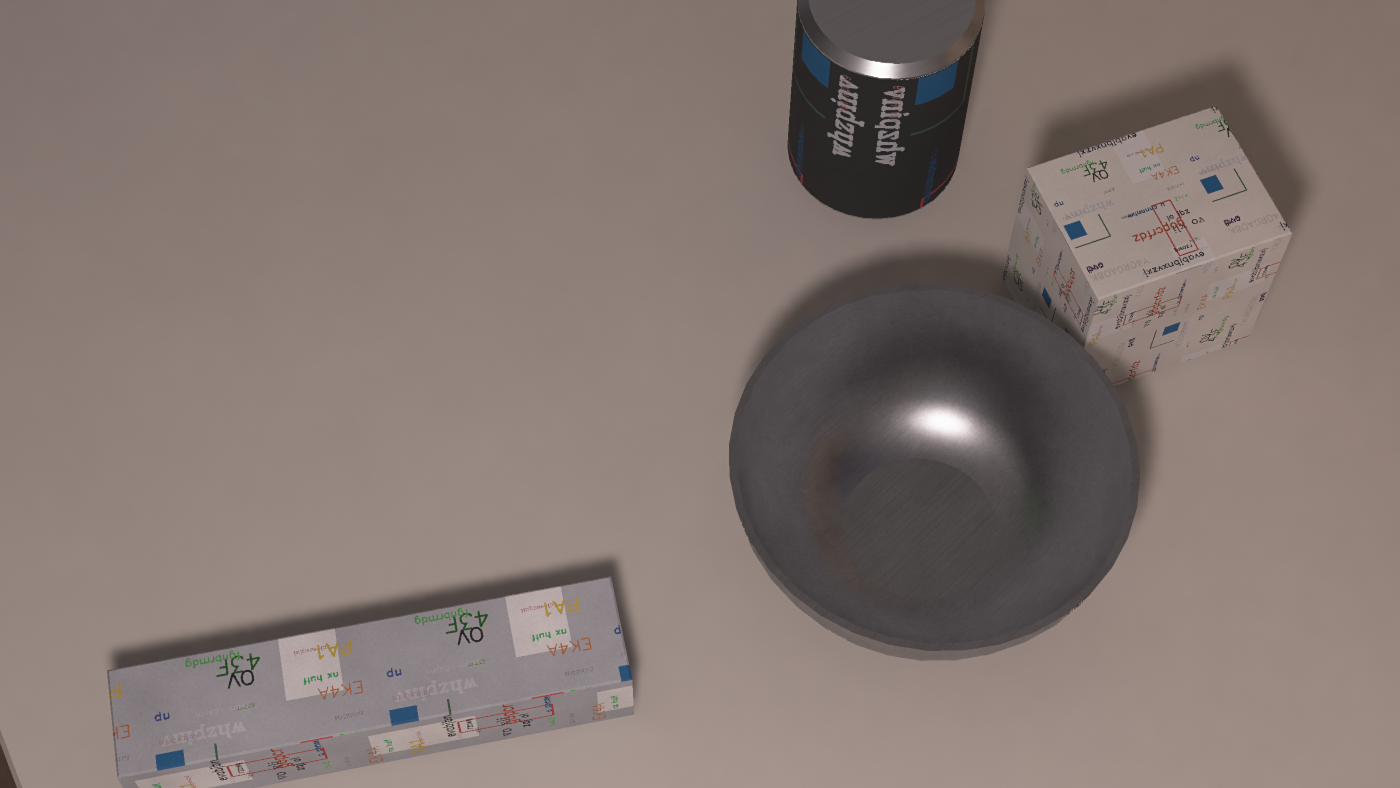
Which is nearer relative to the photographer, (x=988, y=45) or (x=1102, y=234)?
(x=1102, y=234)

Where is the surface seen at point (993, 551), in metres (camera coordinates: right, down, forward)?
(0.116, 0.062, 0.946)

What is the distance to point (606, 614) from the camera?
2.938 ft

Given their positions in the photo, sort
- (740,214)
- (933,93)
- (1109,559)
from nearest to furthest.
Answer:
(1109,559) → (933,93) → (740,214)

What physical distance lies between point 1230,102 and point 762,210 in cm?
21.4

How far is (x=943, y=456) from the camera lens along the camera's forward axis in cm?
96.5

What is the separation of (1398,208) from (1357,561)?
6.70 inches

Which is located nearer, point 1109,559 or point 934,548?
point 1109,559

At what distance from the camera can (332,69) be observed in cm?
105.8

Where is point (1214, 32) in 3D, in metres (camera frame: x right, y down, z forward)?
(0.230, -0.162, 1.071)

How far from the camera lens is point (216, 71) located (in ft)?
3.47

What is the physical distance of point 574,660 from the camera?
2.909 feet

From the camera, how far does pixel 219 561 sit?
37.24 inches

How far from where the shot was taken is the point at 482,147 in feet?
3.41

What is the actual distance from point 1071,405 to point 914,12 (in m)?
0.17

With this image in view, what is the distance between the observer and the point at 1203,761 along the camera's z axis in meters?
0.91

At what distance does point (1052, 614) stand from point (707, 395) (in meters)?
0.19
